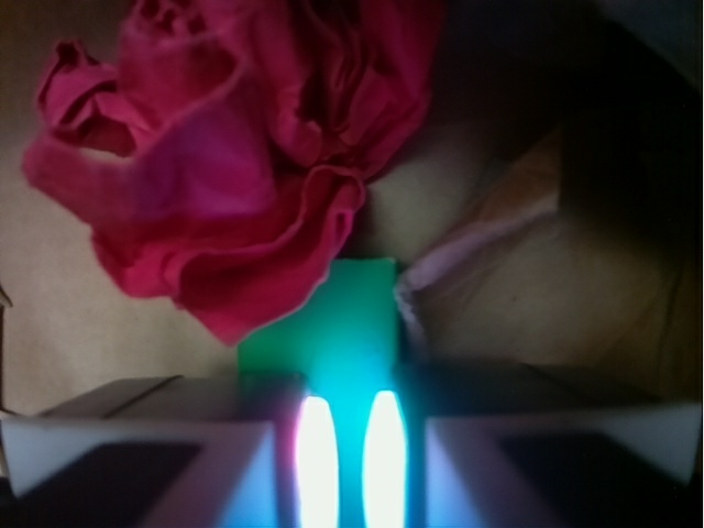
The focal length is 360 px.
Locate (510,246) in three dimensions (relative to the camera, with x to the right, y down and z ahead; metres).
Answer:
(0.036, -0.005, 0.073)

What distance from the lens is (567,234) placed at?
72 millimetres

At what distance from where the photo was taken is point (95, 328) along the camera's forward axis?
0.266 feet

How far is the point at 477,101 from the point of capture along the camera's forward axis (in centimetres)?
7.4

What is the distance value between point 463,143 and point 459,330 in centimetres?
3.9

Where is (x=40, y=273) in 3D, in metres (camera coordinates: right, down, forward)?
(-0.070, 0.001, 0.081)

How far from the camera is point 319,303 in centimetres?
7.0

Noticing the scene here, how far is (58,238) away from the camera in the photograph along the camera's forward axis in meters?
0.081

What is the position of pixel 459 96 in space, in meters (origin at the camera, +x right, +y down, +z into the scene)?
(0.026, -0.036, 0.074)

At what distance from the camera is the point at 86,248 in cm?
8.0

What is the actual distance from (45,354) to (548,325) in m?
0.114

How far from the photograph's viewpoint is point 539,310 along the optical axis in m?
0.073

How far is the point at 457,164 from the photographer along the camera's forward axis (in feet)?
0.244

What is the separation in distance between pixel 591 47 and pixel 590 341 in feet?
0.206

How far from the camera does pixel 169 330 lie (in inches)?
3.16

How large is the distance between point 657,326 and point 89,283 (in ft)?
0.412
